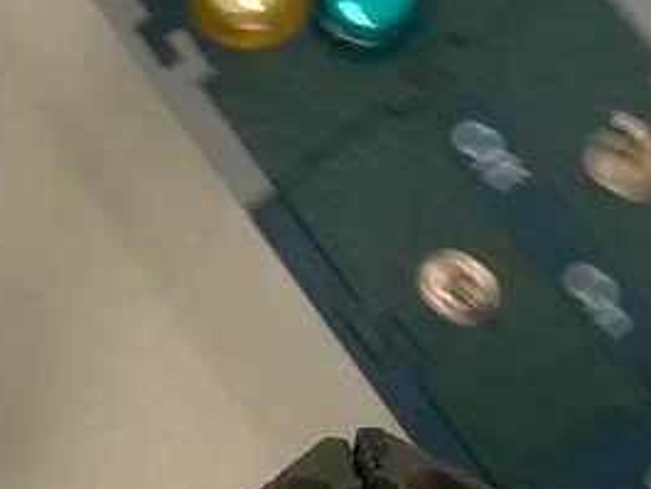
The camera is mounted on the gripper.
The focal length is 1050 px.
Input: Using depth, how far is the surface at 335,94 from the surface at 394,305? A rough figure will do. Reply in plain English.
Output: About 59 mm, straight-line.
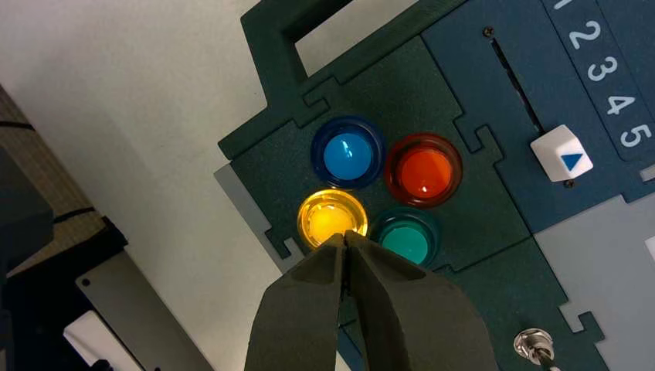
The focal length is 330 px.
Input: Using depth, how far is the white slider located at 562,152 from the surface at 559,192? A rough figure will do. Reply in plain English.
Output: About 26 mm, straight-line.
